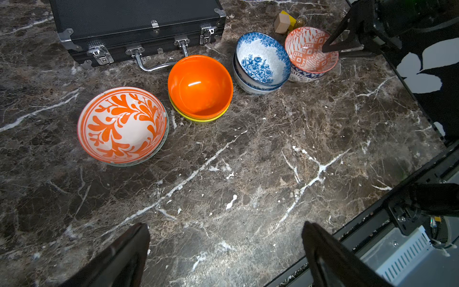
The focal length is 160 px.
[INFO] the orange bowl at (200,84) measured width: 11 cm.
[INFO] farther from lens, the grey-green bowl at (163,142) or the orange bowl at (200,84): The orange bowl.
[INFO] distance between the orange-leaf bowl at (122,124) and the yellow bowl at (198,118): 13 cm.
